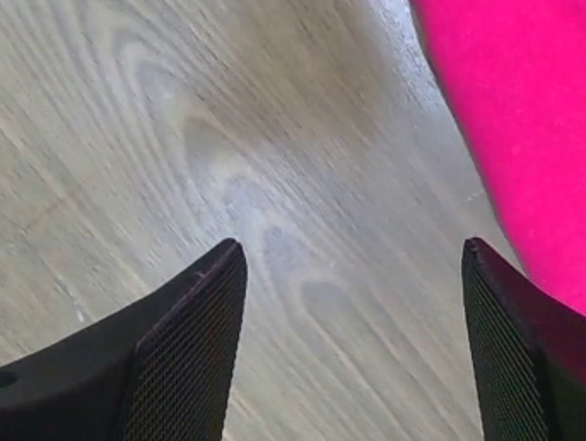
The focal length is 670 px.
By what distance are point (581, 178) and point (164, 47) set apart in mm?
132

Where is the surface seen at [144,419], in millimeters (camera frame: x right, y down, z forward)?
(-19, 26, 92)

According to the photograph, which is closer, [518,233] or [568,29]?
[568,29]

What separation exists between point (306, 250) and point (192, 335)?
0.106 meters

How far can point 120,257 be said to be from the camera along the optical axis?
216 millimetres

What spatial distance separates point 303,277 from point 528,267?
0.243ft

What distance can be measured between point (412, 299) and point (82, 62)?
12.5cm

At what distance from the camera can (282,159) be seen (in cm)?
20.2

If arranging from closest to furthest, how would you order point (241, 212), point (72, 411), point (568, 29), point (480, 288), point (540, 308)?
point (72, 411) → point (540, 308) → point (480, 288) → point (568, 29) → point (241, 212)

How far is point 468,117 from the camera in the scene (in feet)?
0.640

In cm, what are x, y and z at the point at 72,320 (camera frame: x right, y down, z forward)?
(-6.9, 3.1, 22.6)

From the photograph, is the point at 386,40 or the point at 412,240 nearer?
the point at 386,40

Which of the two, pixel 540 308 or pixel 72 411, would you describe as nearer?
pixel 72 411

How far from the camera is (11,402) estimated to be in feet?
0.226

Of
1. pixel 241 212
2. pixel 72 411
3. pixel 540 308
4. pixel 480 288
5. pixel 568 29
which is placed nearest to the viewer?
pixel 72 411

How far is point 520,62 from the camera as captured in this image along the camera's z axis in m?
0.187

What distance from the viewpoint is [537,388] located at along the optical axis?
0.082 meters

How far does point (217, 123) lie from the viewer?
19.8cm

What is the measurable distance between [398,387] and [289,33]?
0.421 feet

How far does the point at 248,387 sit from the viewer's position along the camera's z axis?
9.35 inches

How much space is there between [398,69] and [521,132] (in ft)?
0.140

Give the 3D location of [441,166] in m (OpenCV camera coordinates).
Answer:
(0.046, -0.017, 0.203)

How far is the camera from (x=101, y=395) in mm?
79
